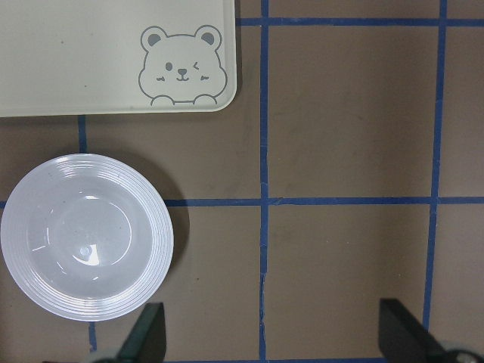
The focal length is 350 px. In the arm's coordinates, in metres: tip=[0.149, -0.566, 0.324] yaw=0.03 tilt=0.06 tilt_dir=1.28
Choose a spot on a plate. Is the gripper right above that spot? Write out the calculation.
Plate: pixel (88, 230)
Going straight down, the gripper lands at: (248, 211)
Offset right in the picture ~ -0.220 m
Offset up in the picture ~ -0.021 m
Picture right, in the arm's axes = (cos(yaw), sin(yaw)) = (cos(0.03), sin(0.03)) = (1.000, 0.030)
Picture up, in the arm's axes = (-sin(yaw), cos(yaw)) = (-0.030, 1.000)
Move = offset right * picture right + offset up * picture up = -0.220 * (1.000, 0.030) + (-0.021) * (-0.030, 1.000) = (-0.219, -0.028) m
Target = tip + move = (0.149, -0.566) + (-0.219, -0.028) = (-0.070, -0.594) m
Length of the move = sqrt((-0.219)**2 + (-0.028)**2) = 0.221 m
Lined up (within 0.02 m)? 0.221 >= 0.02, so no
